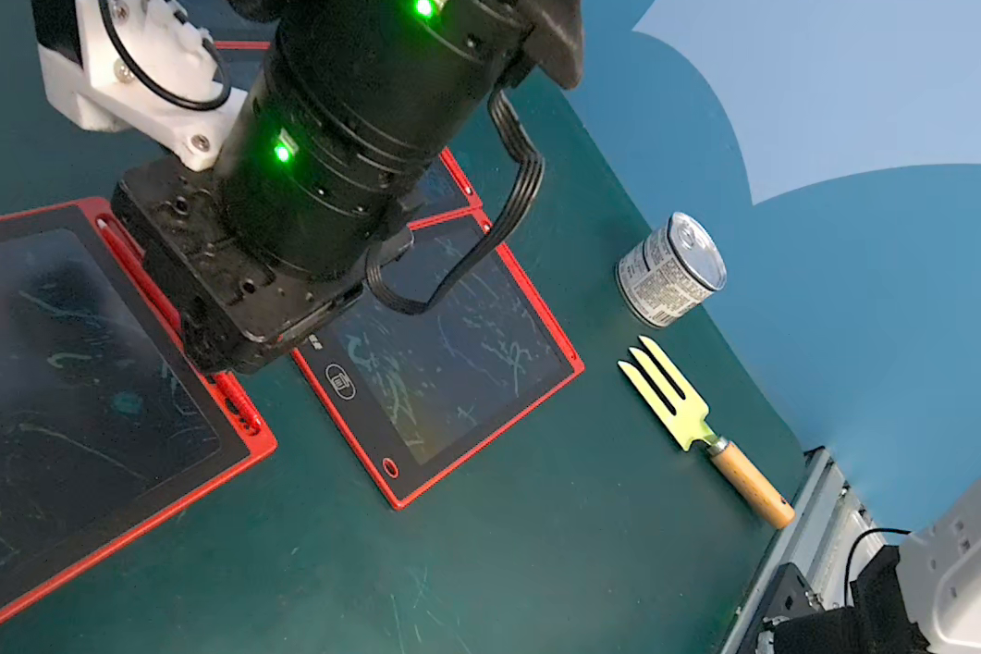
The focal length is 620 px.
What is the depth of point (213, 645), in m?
0.250
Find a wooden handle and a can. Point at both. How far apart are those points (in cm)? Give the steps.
Wooden handle: pixel (733, 462), depth ≈ 50.8 cm
Can: pixel (671, 270), depth ≈ 51.2 cm
Gap across the image ≈ 15.6 cm
Depth gap = 51.2 − 50.8 = 0.4 cm
Total distance = √(gap across the image² + depth gap²) = √(15.6² + 0.4²) = 15.6 cm
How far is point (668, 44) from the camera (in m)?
0.590
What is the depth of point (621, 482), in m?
0.441
